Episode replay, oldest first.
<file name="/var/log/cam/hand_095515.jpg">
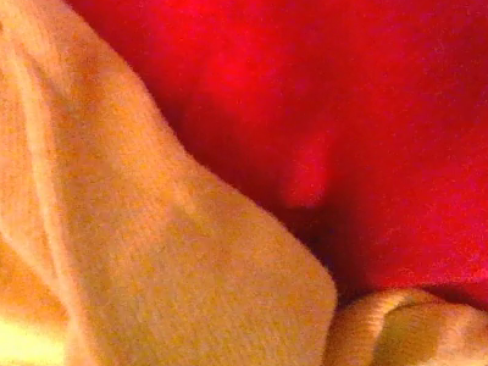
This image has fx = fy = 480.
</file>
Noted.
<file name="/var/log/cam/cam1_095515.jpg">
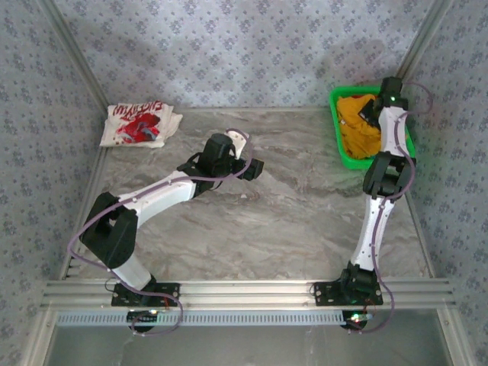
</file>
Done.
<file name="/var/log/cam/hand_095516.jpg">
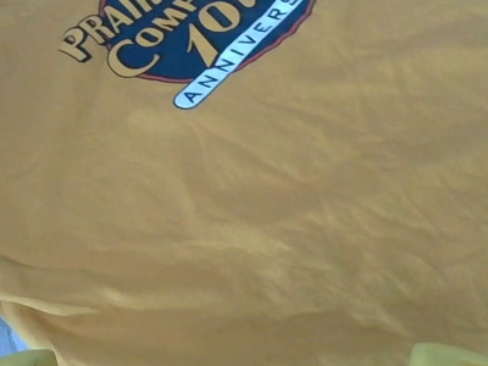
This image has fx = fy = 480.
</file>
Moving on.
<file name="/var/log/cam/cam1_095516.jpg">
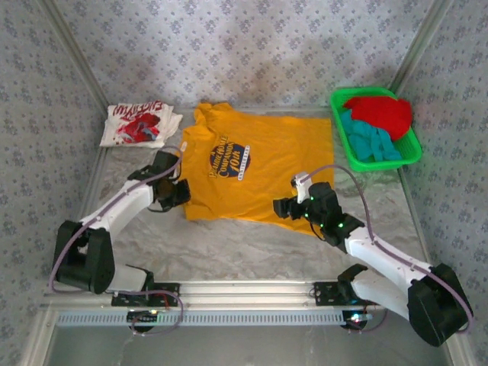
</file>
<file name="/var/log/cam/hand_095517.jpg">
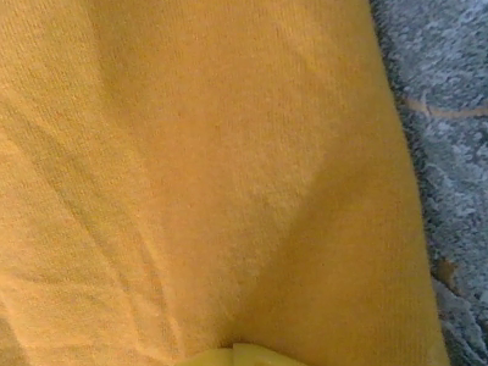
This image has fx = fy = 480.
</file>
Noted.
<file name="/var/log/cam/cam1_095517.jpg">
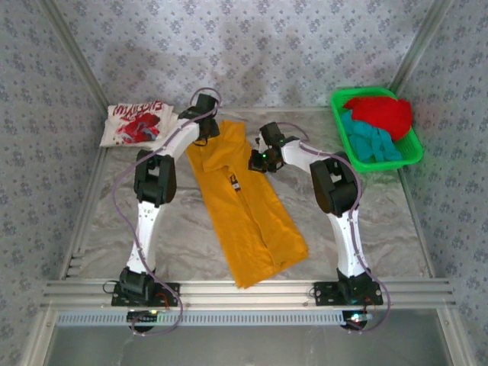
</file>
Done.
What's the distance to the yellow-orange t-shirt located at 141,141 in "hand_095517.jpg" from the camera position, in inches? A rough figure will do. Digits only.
4
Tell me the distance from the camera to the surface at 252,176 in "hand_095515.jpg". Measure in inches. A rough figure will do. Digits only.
4
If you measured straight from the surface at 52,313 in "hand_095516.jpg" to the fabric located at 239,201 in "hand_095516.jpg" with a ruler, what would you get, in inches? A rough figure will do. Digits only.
4
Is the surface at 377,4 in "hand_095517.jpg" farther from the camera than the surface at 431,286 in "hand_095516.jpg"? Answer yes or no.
no
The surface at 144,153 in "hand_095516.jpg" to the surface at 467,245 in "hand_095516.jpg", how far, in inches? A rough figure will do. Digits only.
7
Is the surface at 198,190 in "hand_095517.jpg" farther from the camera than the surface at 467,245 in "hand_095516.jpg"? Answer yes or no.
no
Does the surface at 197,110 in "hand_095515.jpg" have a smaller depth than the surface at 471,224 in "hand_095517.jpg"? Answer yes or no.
no
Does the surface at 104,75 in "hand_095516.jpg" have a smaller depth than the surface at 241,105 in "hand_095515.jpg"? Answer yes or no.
no
